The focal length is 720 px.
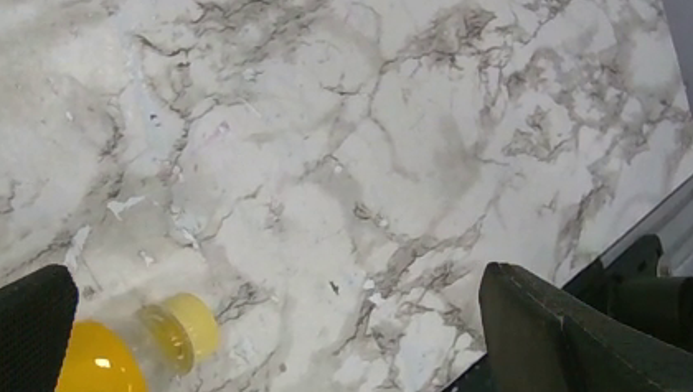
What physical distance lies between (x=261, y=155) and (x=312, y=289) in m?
0.076

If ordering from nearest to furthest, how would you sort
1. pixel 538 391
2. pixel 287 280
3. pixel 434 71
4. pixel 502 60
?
pixel 538 391 → pixel 287 280 → pixel 434 71 → pixel 502 60

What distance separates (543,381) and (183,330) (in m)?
0.196

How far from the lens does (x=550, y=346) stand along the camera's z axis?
0.112m

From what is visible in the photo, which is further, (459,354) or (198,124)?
(459,354)

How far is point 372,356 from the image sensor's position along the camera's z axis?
403 mm

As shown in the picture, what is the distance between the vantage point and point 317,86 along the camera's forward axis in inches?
15.51

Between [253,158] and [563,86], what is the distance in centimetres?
31.3

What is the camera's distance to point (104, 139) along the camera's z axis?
0.306m

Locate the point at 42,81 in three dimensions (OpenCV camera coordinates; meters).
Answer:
(-0.126, -0.048, 0.289)

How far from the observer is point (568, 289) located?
1.796ft

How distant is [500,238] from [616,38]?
26.1 cm

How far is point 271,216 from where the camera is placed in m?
0.364

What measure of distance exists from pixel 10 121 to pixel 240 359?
0.151 m

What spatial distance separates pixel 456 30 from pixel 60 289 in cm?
39.2

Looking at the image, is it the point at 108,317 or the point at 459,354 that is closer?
the point at 108,317

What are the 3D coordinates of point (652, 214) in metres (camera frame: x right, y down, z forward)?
(0.274, 0.017, 0.655)

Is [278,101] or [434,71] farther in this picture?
[434,71]

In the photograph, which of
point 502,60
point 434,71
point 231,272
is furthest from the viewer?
point 502,60

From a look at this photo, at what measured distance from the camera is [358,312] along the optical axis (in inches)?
15.75

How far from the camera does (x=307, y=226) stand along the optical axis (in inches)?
14.98

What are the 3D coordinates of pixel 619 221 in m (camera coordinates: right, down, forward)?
(0.229, 0.021, 0.613)

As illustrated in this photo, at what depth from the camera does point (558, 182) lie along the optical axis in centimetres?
55.4
